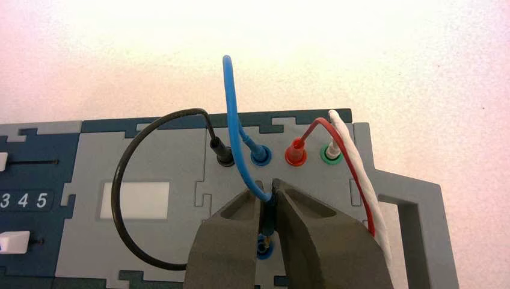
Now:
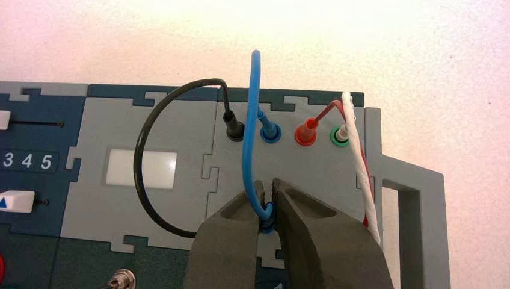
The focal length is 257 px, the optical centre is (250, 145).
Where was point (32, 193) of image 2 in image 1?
[27, 233]
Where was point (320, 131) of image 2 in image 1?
[309, 150]
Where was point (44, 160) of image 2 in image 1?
[40, 198]
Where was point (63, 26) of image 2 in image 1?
[62, 67]
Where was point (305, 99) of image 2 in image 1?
[293, 119]
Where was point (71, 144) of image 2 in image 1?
[66, 180]
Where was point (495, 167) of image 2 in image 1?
[499, 172]
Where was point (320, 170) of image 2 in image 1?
[313, 189]
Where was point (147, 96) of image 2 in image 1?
[138, 128]
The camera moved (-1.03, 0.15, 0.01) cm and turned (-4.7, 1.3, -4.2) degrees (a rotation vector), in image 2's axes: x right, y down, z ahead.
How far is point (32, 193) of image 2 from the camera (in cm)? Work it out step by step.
Match in image 1: (27, 233)
Lens distortion: small
Without the rotation = (27, 233) rotated by (4.7, -1.3, 4.2) degrees = (17, 195)
Shift in x = 17 - 32 = -15 px
Pixels from centre = 17 - 250 = -233 px
Depth = (focal length * move right - pixels from centre * move ahead) / shift = (257 * (-1.03) - (-233) * 0.01) / (-15) = (-264.71 - (-2.33)) / (-15) = -262.38 / (-15) = 17.5 cm
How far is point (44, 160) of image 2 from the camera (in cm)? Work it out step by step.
Match in image 1: (40, 198)
Lens distortion: small
Without the rotation = (40, 198) rotated by (4.7, -1.3, 4.2) degrees = (30, 161)
Shift in x = 30 - 44 = -14 px
Pixels from centre = 30 - 250 = -220 px
Depth = (focal length * move right - pixels from centre * move ahead) / shift = (257 * (-1.03) - (-220) * 0.01) / (-14) = (-264.71 - (-2.2)) / (-14) = -262.51 / (-14) = 18.8 cm
